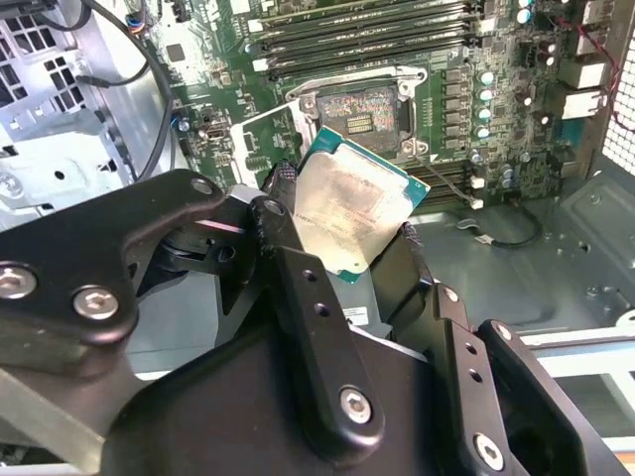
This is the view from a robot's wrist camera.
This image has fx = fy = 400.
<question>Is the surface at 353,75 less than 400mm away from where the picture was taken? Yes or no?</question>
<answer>yes</answer>
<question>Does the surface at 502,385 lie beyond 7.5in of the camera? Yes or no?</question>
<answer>no</answer>
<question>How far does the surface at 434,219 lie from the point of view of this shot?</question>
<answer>I'd estimate 34.5cm.</answer>
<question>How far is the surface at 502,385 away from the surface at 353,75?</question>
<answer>That's roughly 23.5cm.</answer>
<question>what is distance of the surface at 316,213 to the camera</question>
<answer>It's roughly 14.3cm from the lens.</answer>
